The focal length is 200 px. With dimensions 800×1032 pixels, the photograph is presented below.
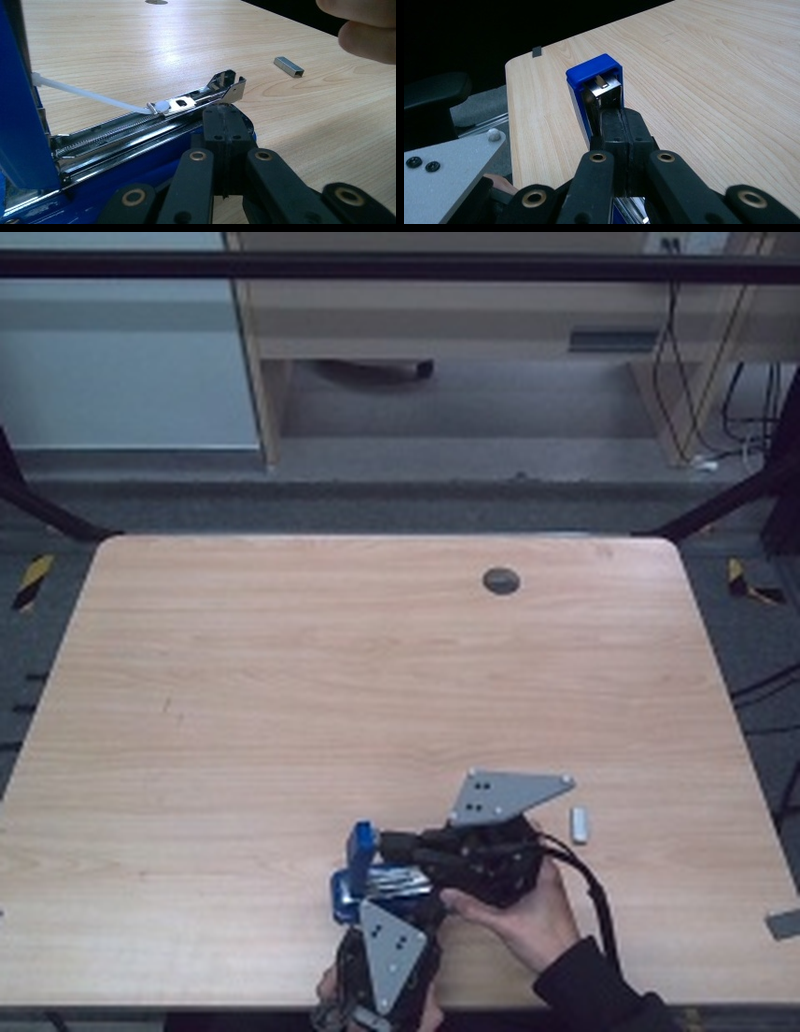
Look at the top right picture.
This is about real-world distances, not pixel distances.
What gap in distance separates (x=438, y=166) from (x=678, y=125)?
0.210 meters

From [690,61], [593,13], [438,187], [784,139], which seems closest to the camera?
[438,187]

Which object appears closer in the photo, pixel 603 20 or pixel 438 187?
pixel 438 187

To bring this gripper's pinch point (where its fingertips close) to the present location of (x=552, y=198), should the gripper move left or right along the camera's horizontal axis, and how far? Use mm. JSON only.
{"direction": "left", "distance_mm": 22}

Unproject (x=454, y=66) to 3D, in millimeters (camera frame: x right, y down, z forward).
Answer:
(-853, -262, 1171)

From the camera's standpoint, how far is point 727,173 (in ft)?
0.580

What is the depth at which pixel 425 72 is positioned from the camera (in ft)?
3.749

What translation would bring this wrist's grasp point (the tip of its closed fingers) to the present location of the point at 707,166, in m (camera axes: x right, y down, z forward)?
(0.089, 0.044, 0.073)

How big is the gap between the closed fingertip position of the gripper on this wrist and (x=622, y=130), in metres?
0.024

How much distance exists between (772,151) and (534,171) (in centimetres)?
23.3

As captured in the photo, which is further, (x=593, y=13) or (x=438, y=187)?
(x=593, y=13)

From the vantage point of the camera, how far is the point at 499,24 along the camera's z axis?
1.071m

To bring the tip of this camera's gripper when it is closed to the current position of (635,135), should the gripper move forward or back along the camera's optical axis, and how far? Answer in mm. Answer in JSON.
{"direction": "back", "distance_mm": 29}

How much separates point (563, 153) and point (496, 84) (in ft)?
4.218

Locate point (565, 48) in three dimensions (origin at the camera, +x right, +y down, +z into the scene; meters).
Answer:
(-0.077, -0.134, 0.431)

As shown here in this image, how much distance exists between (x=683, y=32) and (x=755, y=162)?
280mm

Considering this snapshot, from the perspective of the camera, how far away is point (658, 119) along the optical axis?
23.9cm

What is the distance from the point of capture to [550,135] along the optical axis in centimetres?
25.6

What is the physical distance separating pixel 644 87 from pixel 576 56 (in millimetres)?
171

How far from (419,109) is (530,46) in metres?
0.984

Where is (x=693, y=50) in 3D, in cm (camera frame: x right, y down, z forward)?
(15.0, -9.9, 32.8)

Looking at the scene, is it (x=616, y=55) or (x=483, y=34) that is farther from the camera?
(x=483, y=34)

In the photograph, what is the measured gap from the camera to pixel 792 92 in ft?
0.748

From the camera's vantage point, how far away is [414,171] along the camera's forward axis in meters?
0.077

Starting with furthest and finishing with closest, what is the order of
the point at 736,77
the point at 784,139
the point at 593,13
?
the point at 593,13 → the point at 736,77 → the point at 784,139

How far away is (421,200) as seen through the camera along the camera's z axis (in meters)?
0.069

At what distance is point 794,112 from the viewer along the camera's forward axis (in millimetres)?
208
